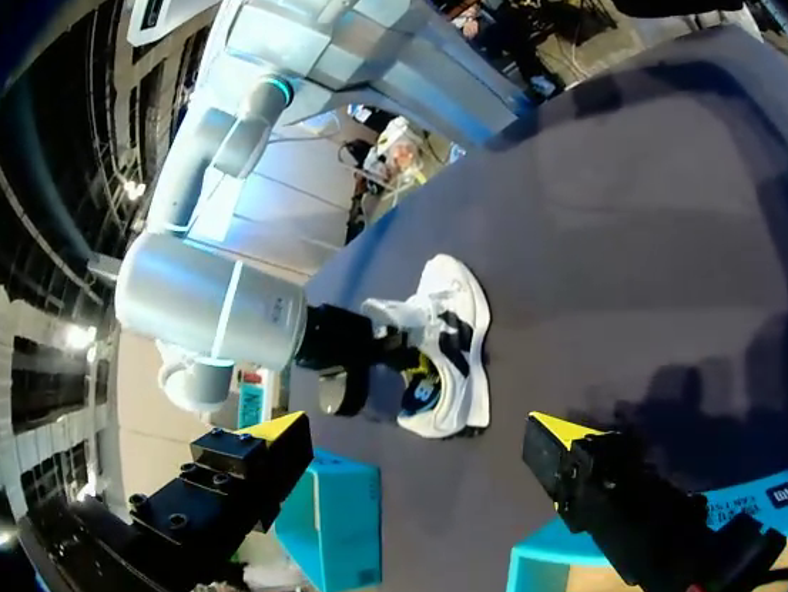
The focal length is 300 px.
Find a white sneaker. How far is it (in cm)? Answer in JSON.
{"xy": [445, 318], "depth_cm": 41.5}
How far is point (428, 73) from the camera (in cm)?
63.3
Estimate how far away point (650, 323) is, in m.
0.263
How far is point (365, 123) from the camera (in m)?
2.441
